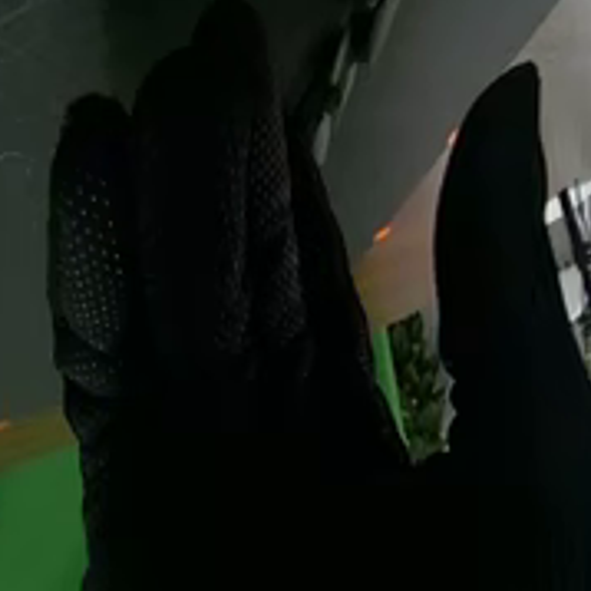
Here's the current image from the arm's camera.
<question>In terms of depth, which comes first from the camera: the spot at pixel x=14, y=559 or the spot at pixel x=430, y=378?</question>
<answer>spot at pixel x=14, y=559</answer>
<question>Which is the more faraway one, the spot at pixel x=21, y=520 or the spot at pixel x=420, y=354?</question>
<answer>spot at pixel x=420, y=354</answer>
<question>Determine whether the spot at pixel x=414, y=411 is positioned at a distance of less than 5 feet from the camera. Answer yes or no.</question>
<answer>no</answer>
<question>Range to the spot at pixel x=434, y=424, in feet? Round it.</question>
<answer>10</answer>
<question>How far from the camera would you say the spot at pixel x=417, y=420 is, in feet? Round it.</question>
<answer>9</answer>
<question>The spot at pixel x=21, y=520 and the spot at pixel x=420, y=354: distance, in feet? Round it.</question>
<answer>9</answer>
